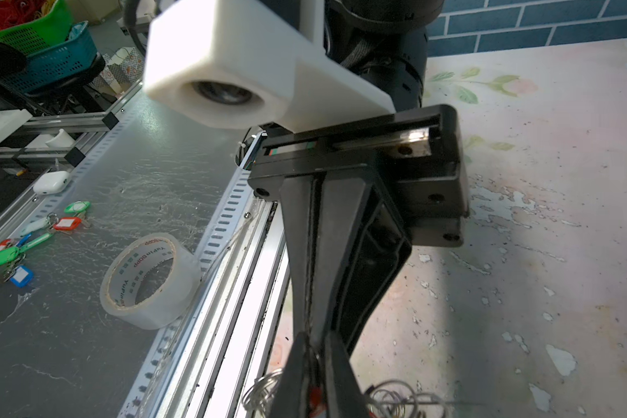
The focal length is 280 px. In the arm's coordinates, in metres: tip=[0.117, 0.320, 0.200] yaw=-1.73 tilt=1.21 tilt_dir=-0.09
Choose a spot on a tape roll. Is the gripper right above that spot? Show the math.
Tape roll: pixel (156, 247)
Where the gripper would land: (311, 347)
Gap right in the picture ≈ -0.228 m
Gap up in the picture ≈ 0.158 m
Picture right, in the arm's axes = (cos(yaw), sin(yaw)) = (cos(-1.73), sin(-1.73)) = (-0.159, -0.987)
Picture up, in the arm's axes = (-sin(yaw), cos(yaw)) = (0.987, -0.159)
Move = gap right × picture right + gap up × picture up = -0.228 × (-0.159, -0.987) + 0.158 × (0.987, -0.159) = (0.192, 0.200) m
Goal = tip + move = (0.117, 0.320) + (0.192, 0.200) = (0.309, 0.520) m
Distance to move = √(0.192² + 0.200²) = 0.277 m
Lined up (within 0.02 m)? 0.277 ≥ 0.02, so no
